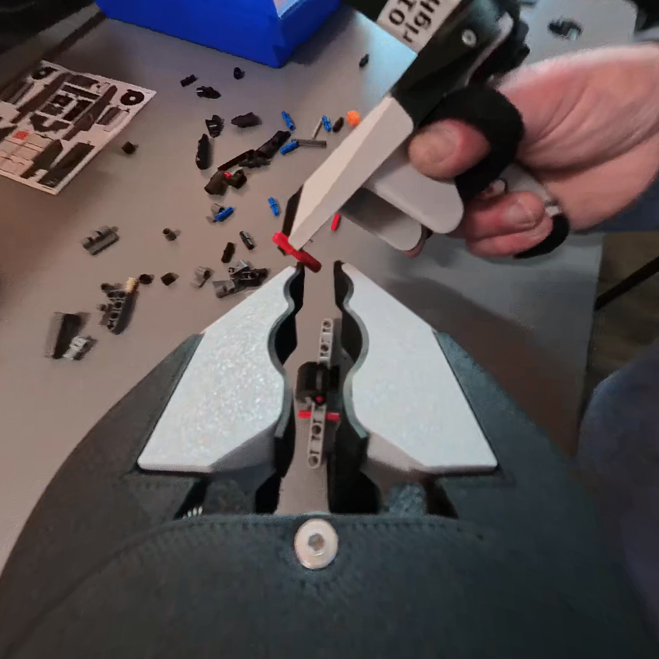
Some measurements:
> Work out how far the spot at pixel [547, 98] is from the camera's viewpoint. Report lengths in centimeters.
13.9cm
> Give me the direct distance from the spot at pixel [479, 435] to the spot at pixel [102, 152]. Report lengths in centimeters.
38.5cm
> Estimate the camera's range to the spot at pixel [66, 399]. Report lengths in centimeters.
22.2cm
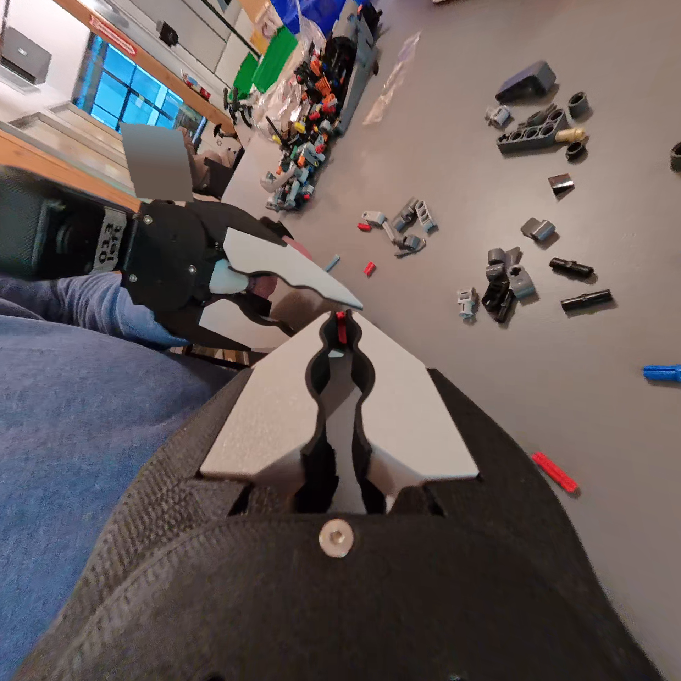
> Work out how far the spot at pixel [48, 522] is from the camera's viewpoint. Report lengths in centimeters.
15.7cm
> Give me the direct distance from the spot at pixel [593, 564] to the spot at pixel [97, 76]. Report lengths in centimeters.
699.2cm
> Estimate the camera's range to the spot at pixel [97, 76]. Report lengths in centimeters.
433.7cm
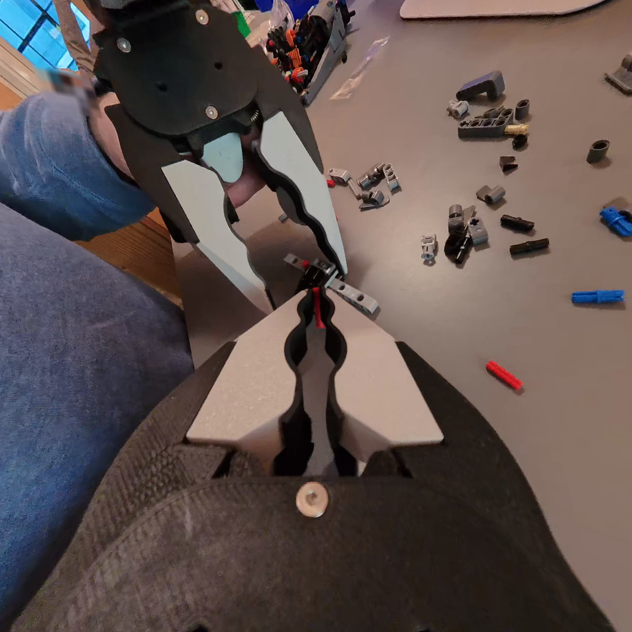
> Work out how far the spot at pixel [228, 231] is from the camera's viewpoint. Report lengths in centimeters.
15.1cm
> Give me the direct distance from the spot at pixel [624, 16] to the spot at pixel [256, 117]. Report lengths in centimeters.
24.0cm
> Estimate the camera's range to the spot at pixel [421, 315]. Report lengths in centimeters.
15.8cm
